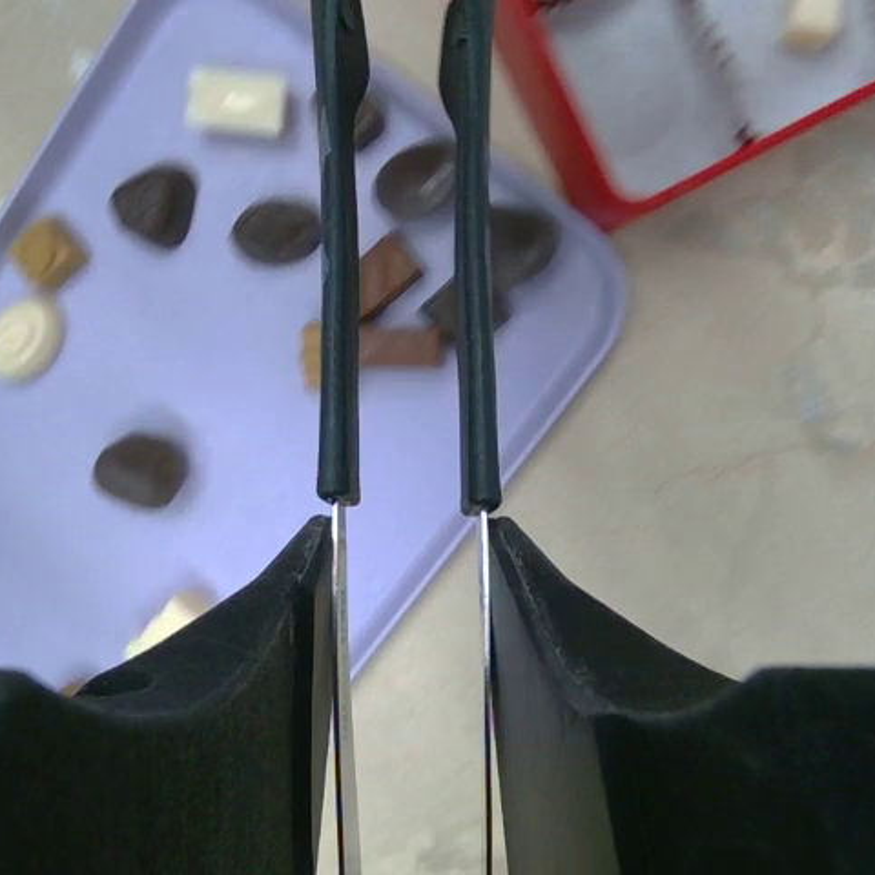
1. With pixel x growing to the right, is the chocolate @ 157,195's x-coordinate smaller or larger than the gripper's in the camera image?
smaller
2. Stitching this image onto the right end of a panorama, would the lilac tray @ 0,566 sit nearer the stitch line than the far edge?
yes
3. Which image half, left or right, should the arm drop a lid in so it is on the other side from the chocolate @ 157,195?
right
